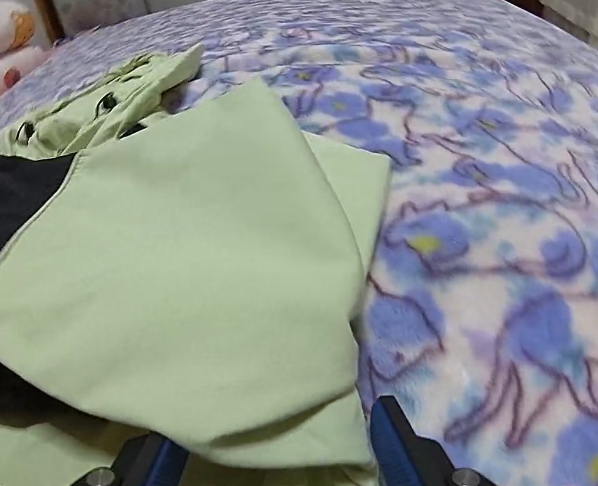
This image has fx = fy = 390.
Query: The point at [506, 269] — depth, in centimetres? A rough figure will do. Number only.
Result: 18
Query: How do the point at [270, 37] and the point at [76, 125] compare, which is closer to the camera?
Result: point at [76, 125]
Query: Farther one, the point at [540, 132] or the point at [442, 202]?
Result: point at [540, 132]
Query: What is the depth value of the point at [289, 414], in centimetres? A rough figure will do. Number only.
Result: 11
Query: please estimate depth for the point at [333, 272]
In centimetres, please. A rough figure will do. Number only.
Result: 14
